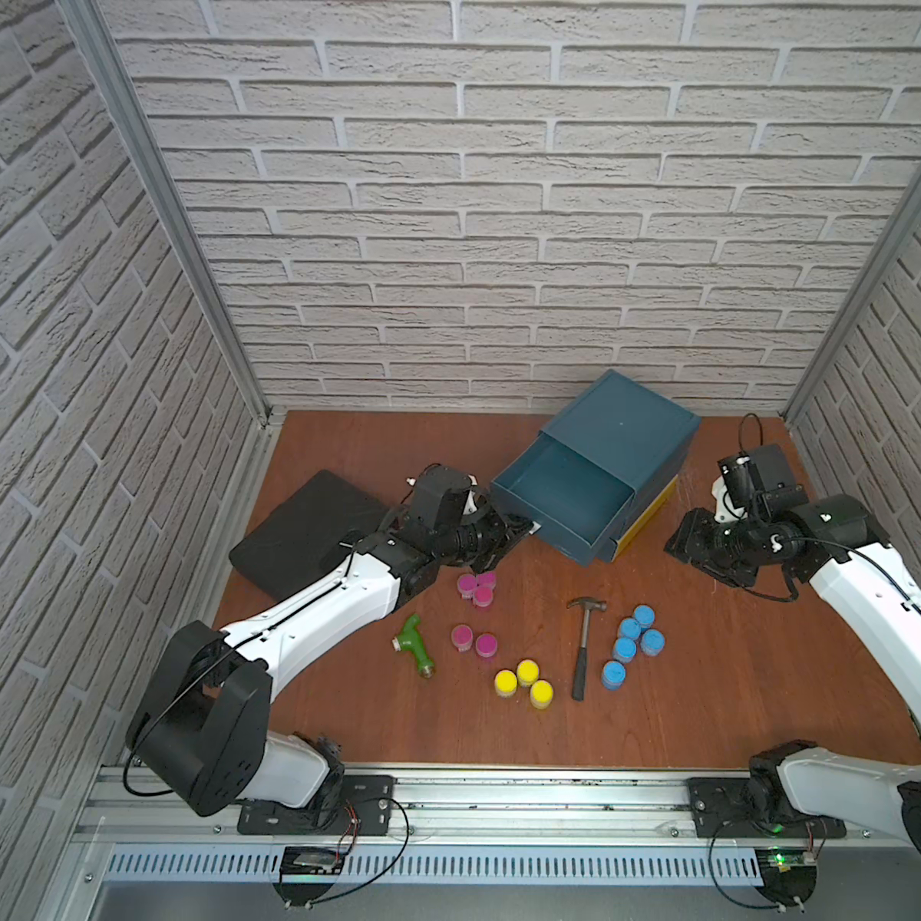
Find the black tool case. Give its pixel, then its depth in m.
(292, 511), 1.013 m
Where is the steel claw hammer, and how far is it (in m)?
(587, 604), 0.934 m
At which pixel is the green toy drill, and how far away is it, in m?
(410, 640), 0.888 m
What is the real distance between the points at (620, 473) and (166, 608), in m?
0.78
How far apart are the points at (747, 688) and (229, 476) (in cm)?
104.1
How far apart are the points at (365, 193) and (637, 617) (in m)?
0.82
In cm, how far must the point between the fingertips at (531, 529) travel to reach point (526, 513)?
2.5
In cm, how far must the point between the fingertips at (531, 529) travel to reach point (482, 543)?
12.0
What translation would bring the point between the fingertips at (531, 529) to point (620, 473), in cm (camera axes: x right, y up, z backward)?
13.5, 8.2, -1.6
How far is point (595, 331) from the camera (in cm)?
111.3
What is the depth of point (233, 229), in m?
0.95
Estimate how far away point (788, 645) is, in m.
0.91
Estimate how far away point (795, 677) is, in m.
0.88
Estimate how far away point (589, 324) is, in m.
1.10
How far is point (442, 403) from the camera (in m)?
1.26
